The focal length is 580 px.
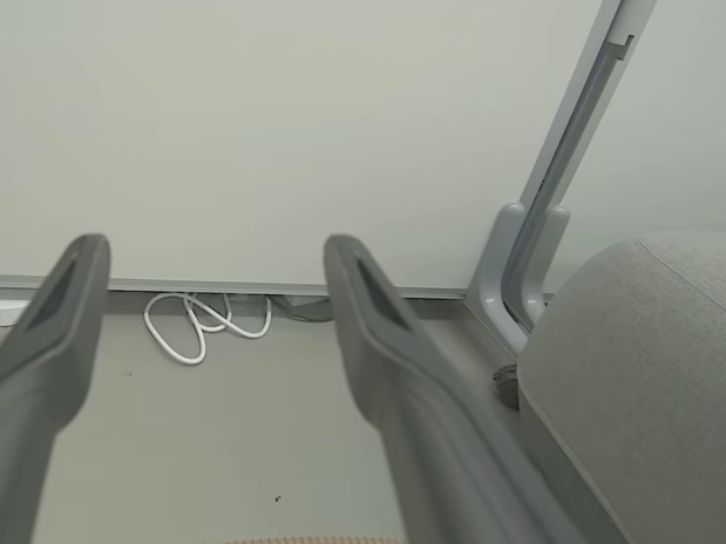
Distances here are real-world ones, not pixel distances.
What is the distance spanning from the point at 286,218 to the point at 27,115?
368 mm

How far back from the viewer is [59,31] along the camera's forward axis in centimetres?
56.0

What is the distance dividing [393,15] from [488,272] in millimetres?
454

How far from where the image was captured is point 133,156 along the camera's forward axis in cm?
67.3

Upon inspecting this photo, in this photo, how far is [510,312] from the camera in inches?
39.52

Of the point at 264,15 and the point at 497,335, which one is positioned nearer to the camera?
the point at 264,15

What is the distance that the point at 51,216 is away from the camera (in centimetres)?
68.1

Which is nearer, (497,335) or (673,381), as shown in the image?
(673,381)

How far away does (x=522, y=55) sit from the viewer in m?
0.78

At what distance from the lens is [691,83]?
0.89 m

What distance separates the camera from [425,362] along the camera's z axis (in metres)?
0.07

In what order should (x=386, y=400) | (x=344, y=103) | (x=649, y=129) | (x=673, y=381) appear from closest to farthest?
(x=386, y=400)
(x=673, y=381)
(x=344, y=103)
(x=649, y=129)

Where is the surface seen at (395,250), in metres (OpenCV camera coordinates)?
(0.048, -0.034, 0.901)

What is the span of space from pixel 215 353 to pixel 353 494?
26.8 cm

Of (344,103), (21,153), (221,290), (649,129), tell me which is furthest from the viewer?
(649,129)

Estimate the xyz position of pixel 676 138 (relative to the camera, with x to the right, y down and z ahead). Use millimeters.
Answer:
(461, -203, 945)

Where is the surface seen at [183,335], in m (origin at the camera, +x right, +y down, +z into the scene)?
(-0.262, 0.096, 0.827)

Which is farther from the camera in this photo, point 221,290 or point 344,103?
point 221,290

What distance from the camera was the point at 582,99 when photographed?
857mm

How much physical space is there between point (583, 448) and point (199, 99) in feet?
1.86

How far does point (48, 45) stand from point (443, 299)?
2.587ft

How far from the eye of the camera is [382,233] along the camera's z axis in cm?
87.2

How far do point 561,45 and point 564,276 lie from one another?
403 millimetres
